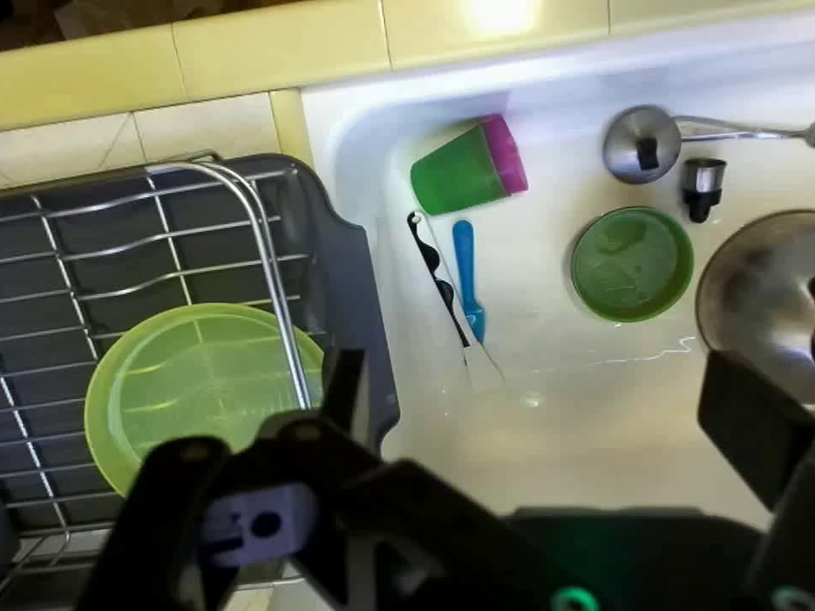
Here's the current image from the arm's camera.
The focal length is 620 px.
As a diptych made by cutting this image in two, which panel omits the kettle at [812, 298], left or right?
Left
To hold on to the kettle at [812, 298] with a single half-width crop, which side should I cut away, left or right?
Left
